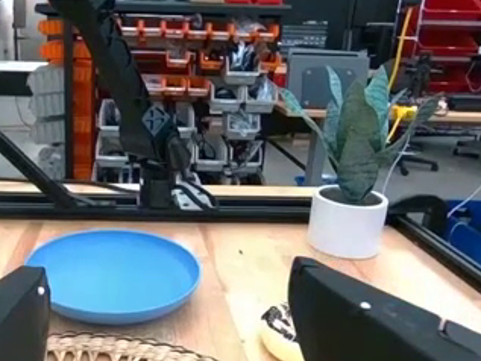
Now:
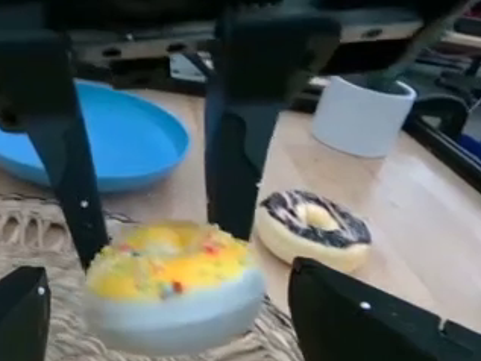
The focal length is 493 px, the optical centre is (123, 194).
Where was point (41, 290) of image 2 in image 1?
on the gripper
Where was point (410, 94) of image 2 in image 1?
[383, 203]
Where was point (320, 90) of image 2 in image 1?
[309, 202]
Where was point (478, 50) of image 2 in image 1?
[479, 124]
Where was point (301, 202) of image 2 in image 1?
hidden
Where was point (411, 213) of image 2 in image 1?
hidden
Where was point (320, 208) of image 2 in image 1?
hidden
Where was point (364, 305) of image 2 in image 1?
on the gripper
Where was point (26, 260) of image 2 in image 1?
out of view
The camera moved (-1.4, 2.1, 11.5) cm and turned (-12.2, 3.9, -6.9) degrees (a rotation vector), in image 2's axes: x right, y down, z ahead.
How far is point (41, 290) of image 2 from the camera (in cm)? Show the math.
In image 1: it moves with the camera, so can't triangulate
Depth by eye ≈ 9.2 cm
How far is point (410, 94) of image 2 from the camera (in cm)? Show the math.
In image 1: (383, 203)
Lens distortion: small
Corrected for the turn = (383, 203) rotated by (12.2, -3.9, 6.9) degrees = (348, 127)
Parallax in x = 348 − 410 = -62 px
Pixels from centre = 348 − 123 = 225 px
Depth = (focal length × move right − pixels from centre × move ahead) ÷ parallax = (493 × (-1.4) − 225 × 11.5) ÷ (-62) = (-690.2 − 2587.5) ÷ (-62) = -3277.7 ÷ (-62) = 52.9 cm
